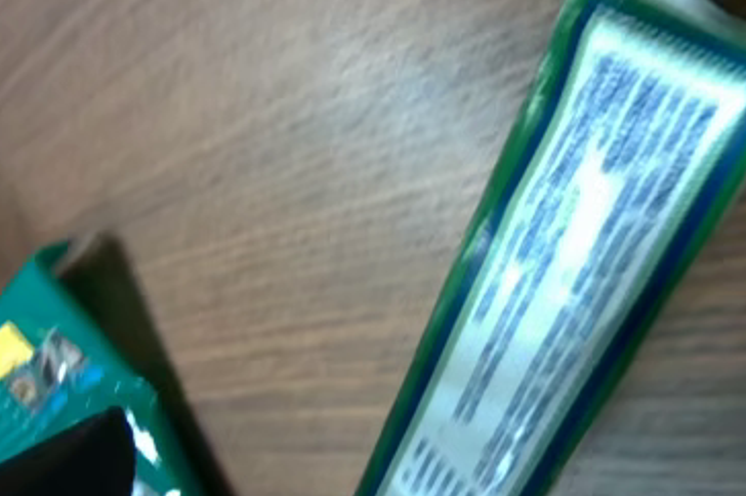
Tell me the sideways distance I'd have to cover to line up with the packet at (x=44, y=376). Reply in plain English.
Something like 4.8 in left.
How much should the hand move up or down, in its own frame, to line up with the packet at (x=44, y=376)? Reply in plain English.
It's 2.3 in down in the gripper's frame.
